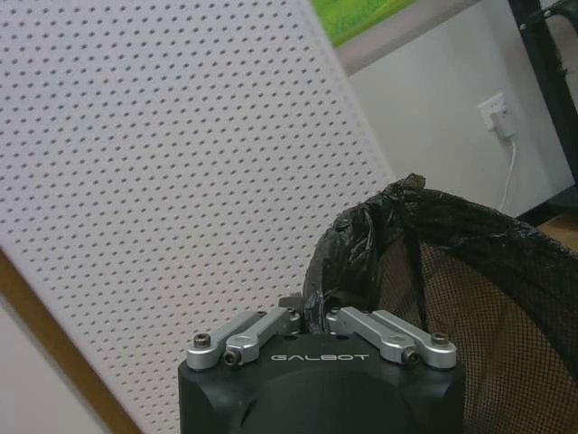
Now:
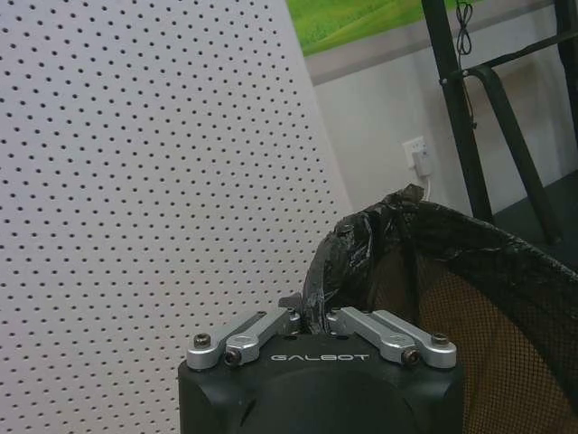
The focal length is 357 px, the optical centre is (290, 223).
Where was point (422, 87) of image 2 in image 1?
[497, 37]
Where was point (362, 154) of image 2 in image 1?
[432, 124]
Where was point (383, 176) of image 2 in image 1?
[458, 144]
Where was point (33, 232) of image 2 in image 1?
[134, 256]
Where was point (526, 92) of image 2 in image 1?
out of view
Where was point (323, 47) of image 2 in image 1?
[377, 19]
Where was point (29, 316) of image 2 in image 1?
[141, 320]
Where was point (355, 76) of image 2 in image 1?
[416, 42]
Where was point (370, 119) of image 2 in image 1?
[437, 86]
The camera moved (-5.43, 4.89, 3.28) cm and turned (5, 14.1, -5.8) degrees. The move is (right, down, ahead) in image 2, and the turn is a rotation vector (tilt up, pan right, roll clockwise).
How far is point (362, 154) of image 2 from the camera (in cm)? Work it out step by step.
Match in image 1: (432, 124)
Lens distortion: small
Corrected for the turn = (432, 124) rotated by (-5, -14.1, 5.8) degrees = (343, 171)
Parallax in x = 343 - 362 = -19 px
Pixels from centre = 343 - 290 = 53 px
Depth = (focal length * move right - pixels from centre * move ahead) / parallax = (357 * (-5.43) - 53 * 3.28) / (-19) = (-1938.51 - 173.84) / (-19) = -2112.35 / (-19) = 111.2 cm
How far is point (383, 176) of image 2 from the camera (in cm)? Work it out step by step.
Match in image 1: (458, 144)
Lens distortion: small
Corrected for the turn = (458, 144) rotated by (-5, -14.1, 5.8) degrees = (364, 193)
Parallax in x = 364 - 383 = -19 px
Pixels from centre = 364 - 290 = 74 px
Depth = (focal length * move right - pixels from centre * move ahead) / parallax = (357 * (-5.43) - 74 * 3.28) / (-19) = (-1938.51 - 242.72) / (-19) = -2181.23 / (-19) = 114.8 cm
